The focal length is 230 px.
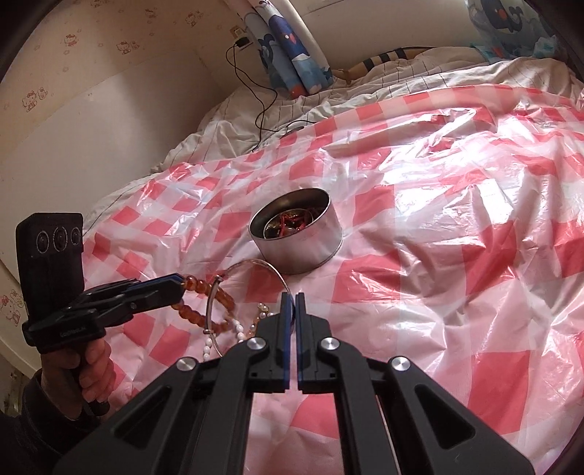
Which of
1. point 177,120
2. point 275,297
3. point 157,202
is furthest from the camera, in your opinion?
point 177,120

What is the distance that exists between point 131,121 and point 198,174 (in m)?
0.48

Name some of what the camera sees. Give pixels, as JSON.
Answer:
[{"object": "wall", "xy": [73, 91]}, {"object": "thin silver bangle", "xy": [215, 311]}, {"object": "beads", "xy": [193, 314]}]

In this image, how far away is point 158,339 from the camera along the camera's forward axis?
0.24 metres

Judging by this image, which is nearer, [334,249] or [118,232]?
[334,249]

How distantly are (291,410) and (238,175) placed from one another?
21.36 inches

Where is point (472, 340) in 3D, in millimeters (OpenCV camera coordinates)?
(114, 61, 99)

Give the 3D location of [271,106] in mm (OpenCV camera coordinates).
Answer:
(-83, -532, 739)

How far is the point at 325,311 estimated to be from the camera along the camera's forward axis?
0.598 ft

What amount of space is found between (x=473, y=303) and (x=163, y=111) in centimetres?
114.3

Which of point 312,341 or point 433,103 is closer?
point 312,341

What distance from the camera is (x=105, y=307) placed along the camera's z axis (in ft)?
0.36

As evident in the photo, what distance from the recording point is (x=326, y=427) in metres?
0.10

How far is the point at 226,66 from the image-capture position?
87.3 cm

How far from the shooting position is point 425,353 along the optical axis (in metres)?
0.12

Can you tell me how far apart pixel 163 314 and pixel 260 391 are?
0.30 m

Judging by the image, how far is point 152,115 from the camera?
2.335 ft

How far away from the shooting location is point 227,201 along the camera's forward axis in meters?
0.43
